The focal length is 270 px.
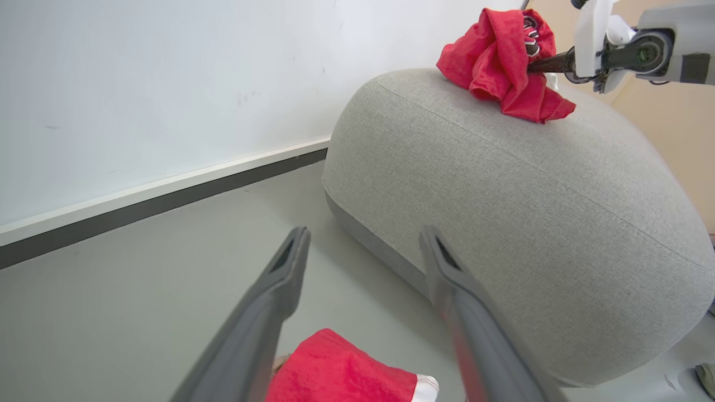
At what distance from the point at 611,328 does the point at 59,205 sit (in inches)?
29.78

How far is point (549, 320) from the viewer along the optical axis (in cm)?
34.0

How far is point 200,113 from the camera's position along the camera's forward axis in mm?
464

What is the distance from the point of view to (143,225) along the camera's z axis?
0.48m

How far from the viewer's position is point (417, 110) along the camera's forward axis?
38.4 cm

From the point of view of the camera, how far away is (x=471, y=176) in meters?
0.35

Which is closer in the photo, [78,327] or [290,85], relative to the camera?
[78,327]

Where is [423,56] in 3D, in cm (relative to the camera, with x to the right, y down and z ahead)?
(21.5, -51.7, 88.1)

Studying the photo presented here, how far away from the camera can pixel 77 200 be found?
1.295ft

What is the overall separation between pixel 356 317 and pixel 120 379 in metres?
0.33

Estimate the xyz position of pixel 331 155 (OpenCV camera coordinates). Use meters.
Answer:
(-0.047, -0.104, 0.484)

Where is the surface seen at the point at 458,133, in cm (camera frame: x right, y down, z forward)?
(13.4, -10.8, 35.9)

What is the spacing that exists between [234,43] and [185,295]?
41.4 centimetres

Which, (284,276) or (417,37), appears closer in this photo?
(284,276)

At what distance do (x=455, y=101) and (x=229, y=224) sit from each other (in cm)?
46.3

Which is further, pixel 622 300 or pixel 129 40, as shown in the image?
pixel 129 40

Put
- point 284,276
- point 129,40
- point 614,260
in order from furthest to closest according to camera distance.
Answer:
1. point 129,40
2. point 614,260
3. point 284,276

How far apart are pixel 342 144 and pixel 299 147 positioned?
0.28 m

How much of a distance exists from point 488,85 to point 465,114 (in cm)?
4.6

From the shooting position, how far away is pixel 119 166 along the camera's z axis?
16.36 inches

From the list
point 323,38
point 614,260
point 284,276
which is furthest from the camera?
point 323,38

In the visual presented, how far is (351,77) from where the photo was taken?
2.297 ft

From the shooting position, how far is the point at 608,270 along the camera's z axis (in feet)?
0.95
